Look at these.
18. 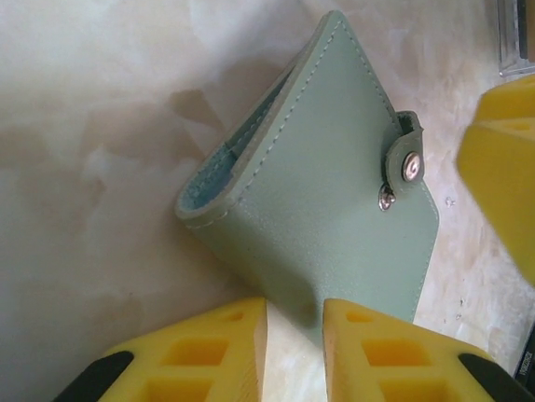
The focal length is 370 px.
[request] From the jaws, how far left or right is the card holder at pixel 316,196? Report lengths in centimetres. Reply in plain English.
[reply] 0.5 cm to the right, roughly.
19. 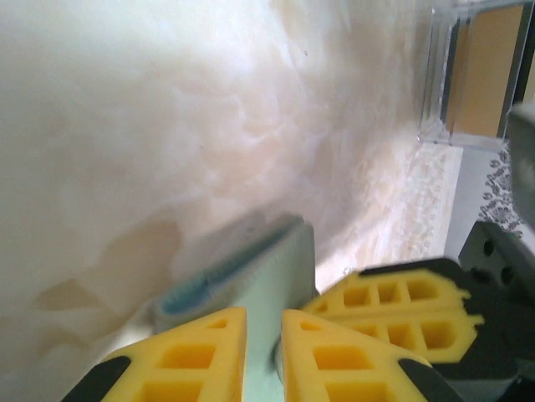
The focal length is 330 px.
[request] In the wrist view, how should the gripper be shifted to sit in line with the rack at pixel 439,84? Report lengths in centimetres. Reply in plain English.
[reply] You'd go 15.6 cm to the right and 4.0 cm up.
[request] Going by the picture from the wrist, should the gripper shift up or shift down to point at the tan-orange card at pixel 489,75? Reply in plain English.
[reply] Go up to aim at the tan-orange card at pixel 489,75.
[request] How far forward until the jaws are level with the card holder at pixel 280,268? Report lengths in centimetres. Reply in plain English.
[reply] 2.9 cm ahead.
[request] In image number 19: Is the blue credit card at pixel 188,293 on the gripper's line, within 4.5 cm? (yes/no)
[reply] yes
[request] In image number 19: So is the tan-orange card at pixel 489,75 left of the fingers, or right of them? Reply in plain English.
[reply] right
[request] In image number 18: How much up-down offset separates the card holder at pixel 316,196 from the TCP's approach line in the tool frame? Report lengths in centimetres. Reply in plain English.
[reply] Looks like 2.8 cm up.
